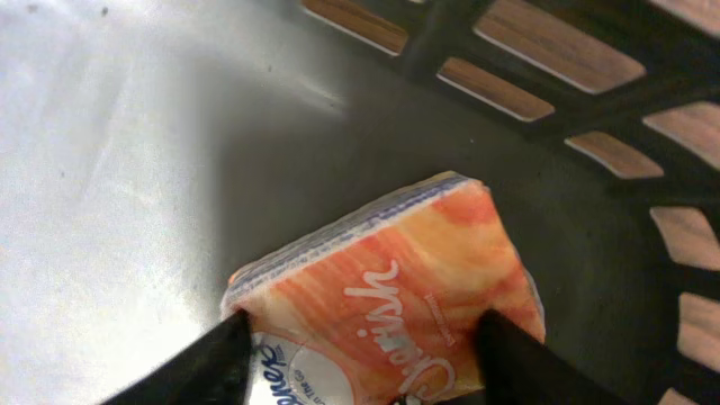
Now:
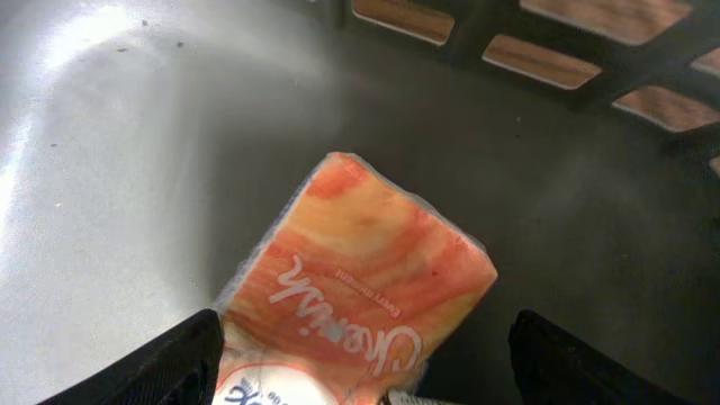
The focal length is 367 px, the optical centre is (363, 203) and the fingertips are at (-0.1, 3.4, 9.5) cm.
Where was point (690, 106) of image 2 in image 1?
[636, 156]
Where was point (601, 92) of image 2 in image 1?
[555, 130]
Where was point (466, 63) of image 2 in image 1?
[420, 78]
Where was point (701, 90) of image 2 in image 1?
[647, 145]
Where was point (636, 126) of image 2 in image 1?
[585, 165]
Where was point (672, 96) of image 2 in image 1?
[620, 144]
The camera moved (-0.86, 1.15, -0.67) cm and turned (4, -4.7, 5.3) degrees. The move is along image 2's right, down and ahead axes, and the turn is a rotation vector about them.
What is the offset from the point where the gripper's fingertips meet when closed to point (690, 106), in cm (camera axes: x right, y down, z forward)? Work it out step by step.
In image 1: (636, 156)
Lens distortion: small
Without the rotation = (636, 156) rotated by (-4, 4.7, -5.3) degrees = (678, 152)
Shift in y = 152 - 106 = 46 px
Pixels from centre = 152 - 203 = -51 px
Depth = (focal length * move down - pixels from centre * move ahead) / shift = (367 * 1.15 - (-51) * (-0.67)) / 46 = (422.05 - 34.17) / 46 = 387.88 / 46 = 8.4 cm
Right of the camera = (x - centre x) * depth / focal length = (690 - 363) * 8.4 / 367 = 7.5 cm
Down from the camera = (y - centre y) * depth / focal length = (106 - 203) * 8.4 / 367 = -2.2 cm
Offset = (right, down, depth) - fingertips = (7.5, -2.2, 8.4) - (-0.1, 3.4, 9.5) = (7.6, -5.6, -1.1) cm
Would the fingertips close on that exact spot? no
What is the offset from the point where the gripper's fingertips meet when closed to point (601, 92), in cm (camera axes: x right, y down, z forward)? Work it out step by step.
In image 1: (555, 130)
Lens distortion: small
Without the rotation = (555, 130) rotated by (-4, 4.7, -5.3) degrees = (585, 134)
Shift in y = 134 - 92 = 42 px
Pixels from centre = 134 - 203 = -69 px
Depth = (focal length * move down - pixels from centre * move ahead) / shift = (367 * 1.15 - (-69) * (-0.67)) / 42 = (422.05 - 46.23) / 42 = 375.82 / 42 = 8.9 cm
Right of the camera = (x - centre x) * depth / focal length = (601 - 363) * 8.9 / 367 = 5.8 cm
Down from the camera = (y - centre y) * depth / focal length = (92 - 203) * 8.9 / 367 = -2.7 cm
Offset = (right, down, depth) - fingertips = (5.8, -2.7, 8.9) - (-0.1, 3.4, 9.5) = (5.9, -6.1, -0.6) cm
Would the fingertips close on that exact spot? no
